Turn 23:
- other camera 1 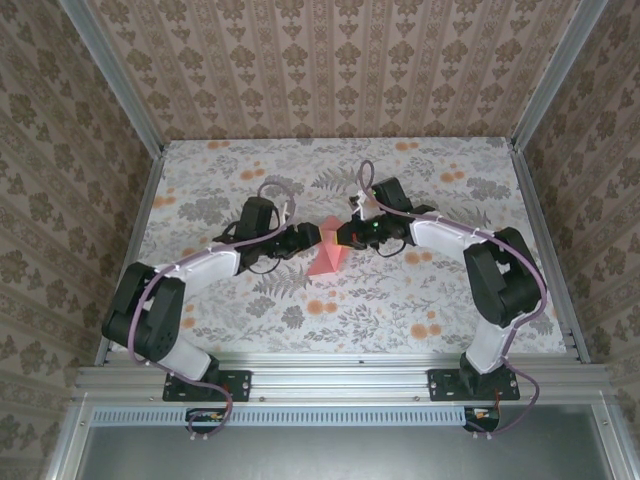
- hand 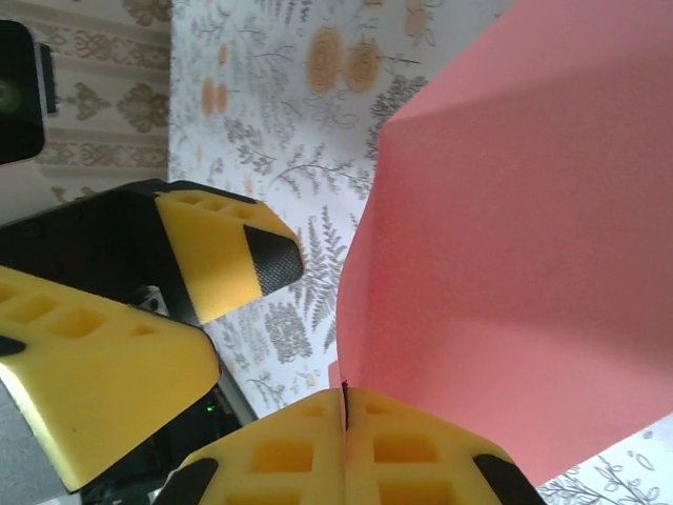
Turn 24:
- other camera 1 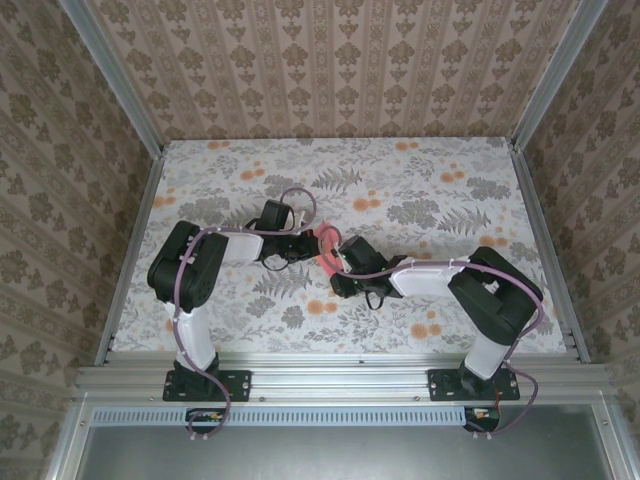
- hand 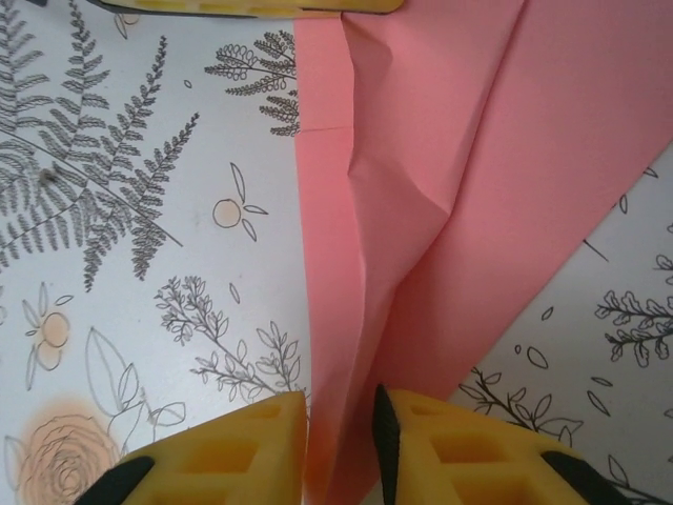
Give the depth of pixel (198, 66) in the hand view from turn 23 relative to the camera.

Around 44.7cm.

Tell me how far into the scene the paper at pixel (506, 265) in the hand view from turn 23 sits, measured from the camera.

About 16.6cm from the camera.

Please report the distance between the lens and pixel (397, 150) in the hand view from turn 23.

20.8cm, roughly.

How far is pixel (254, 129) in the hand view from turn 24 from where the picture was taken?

Looks like 11.1cm.

